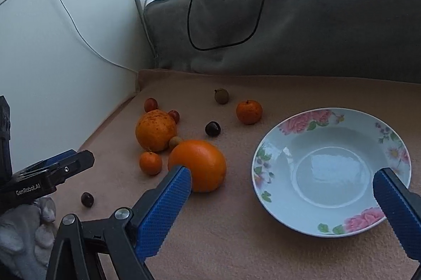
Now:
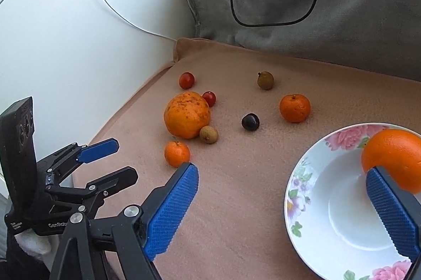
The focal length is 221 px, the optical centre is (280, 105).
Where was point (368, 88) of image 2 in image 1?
[310, 89]
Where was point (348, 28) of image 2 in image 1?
[286, 41]
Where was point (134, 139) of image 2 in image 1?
[107, 159]
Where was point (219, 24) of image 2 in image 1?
[176, 54]
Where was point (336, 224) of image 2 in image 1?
[301, 192]
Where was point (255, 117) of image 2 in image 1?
[217, 124]
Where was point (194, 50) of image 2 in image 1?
[154, 80]
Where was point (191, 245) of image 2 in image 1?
[174, 238]
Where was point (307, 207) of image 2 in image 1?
[272, 180]
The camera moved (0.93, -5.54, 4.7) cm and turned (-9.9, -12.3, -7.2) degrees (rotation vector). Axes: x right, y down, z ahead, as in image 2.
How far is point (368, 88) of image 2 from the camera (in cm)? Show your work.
Same point in image 1: (310, 89)
Lens distortion: too large to triangulate
Estimated depth ≈ 30.6 cm
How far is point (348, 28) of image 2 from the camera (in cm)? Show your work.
Same point in image 1: (286, 41)
Lens distortion: too large to triangulate
Estimated depth ≈ 27.3 cm
